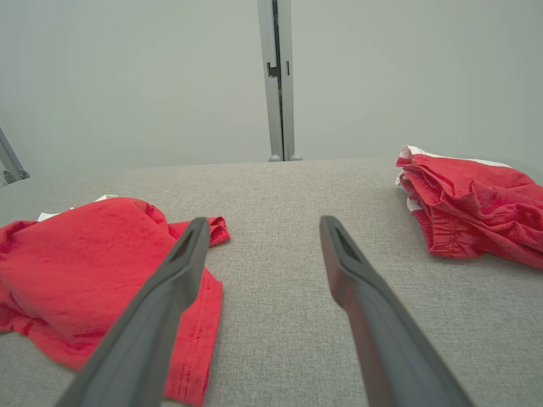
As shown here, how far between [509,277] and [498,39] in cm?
70.6

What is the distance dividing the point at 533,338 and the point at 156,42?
92.1cm

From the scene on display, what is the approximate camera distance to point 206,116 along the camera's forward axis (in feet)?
2.764

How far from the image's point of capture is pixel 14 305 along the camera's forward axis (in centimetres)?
23.3

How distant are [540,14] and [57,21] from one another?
4.067ft

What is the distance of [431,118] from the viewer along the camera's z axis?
2.596 feet

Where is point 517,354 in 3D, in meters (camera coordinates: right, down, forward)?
(0.178, 0.110, 0.205)

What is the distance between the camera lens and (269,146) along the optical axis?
880mm

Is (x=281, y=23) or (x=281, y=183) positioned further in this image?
(x=281, y=23)

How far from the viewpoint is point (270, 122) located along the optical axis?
0.841 meters

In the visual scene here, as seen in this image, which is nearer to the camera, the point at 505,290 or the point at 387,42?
the point at 505,290

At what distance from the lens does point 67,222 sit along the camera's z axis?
260mm

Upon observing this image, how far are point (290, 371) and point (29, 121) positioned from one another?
3.856 ft

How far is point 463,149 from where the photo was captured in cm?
82.7

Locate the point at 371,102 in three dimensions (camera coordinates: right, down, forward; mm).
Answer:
(273, -278, 781)

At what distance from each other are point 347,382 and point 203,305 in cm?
12.2

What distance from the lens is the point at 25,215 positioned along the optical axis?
0.411m

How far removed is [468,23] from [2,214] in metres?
1.048

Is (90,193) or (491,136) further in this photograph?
(491,136)

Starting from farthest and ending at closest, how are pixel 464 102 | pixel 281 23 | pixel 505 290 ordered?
pixel 464 102 → pixel 281 23 → pixel 505 290

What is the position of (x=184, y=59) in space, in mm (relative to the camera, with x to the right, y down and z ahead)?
(-244, -405, 762)

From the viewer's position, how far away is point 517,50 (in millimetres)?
687

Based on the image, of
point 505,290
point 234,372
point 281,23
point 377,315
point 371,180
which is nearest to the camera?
point 377,315
